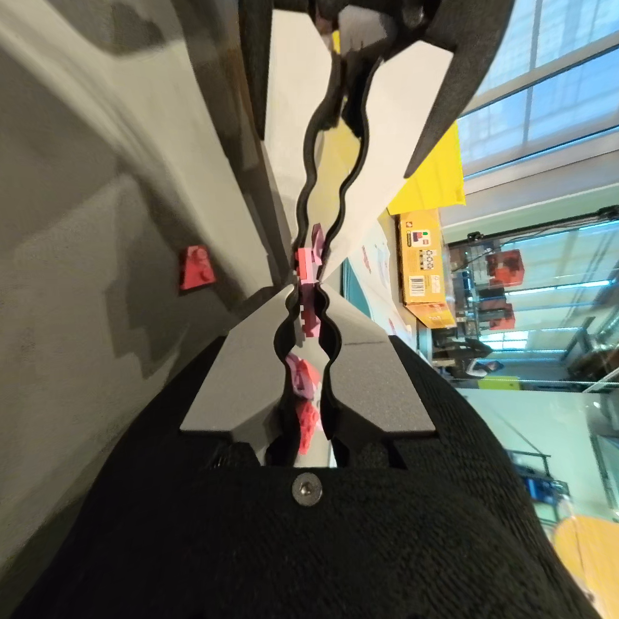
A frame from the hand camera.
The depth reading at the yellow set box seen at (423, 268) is 405 mm.
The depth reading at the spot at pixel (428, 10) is 92 mm.
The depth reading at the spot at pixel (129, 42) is 97 mm.
